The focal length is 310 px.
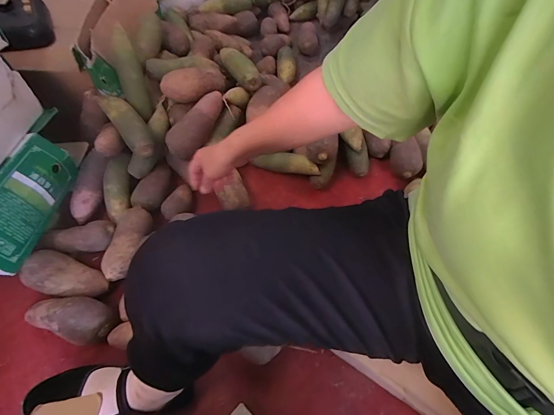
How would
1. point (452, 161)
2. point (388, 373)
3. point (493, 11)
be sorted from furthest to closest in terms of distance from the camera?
point (388, 373) → point (452, 161) → point (493, 11)

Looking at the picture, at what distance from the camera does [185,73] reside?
73.8 centimetres

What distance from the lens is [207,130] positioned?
728mm

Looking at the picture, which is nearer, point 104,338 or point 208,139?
point 104,338

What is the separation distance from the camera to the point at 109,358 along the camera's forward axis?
601mm

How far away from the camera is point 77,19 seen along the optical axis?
101.5cm

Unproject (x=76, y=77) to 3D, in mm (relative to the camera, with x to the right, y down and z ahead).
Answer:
(-520, -337, 810)

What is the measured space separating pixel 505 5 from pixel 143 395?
580 millimetres

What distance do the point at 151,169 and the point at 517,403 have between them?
2.502ft

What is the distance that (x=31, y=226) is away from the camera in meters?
0.623

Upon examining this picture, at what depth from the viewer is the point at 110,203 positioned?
0.723 meters

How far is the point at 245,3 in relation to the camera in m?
1.147

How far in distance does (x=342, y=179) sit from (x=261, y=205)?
0.707ft

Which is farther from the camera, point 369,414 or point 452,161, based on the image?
point 369,414

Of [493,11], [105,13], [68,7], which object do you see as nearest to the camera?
[493,11]

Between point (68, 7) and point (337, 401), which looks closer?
point (337, 401)

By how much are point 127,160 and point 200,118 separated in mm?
210

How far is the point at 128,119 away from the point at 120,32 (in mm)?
215

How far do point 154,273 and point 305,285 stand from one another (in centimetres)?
12.2

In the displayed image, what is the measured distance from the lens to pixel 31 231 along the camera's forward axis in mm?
628

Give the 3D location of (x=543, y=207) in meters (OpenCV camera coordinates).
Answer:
(0.153, 0.000, 0.179)

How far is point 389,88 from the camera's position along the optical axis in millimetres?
281

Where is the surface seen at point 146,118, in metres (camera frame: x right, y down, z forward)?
(-0.321, -0.219, 0.769)
